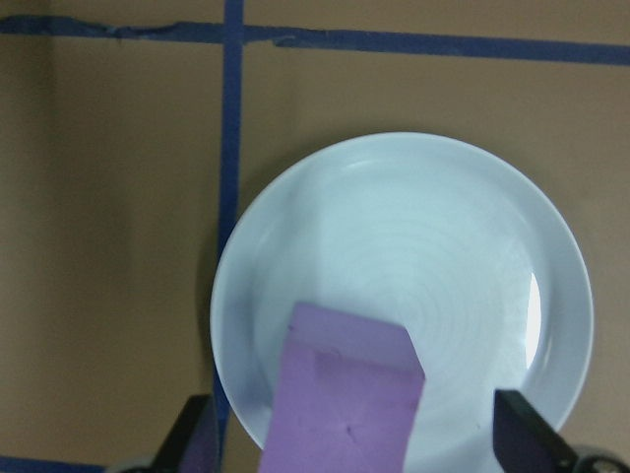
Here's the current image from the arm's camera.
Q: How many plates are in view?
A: Just one
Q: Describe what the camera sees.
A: A purple block rests on a round, pale plate, which sits on a brown surface marked with strips of dark blue tape. Dark gripper fingers show at the bottom edge, on either side of the block.
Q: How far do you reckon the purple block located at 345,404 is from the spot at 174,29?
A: The distance is about 19.8 cm.
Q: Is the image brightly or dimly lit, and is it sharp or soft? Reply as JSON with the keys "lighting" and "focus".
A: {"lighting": "dim", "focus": "soft"}
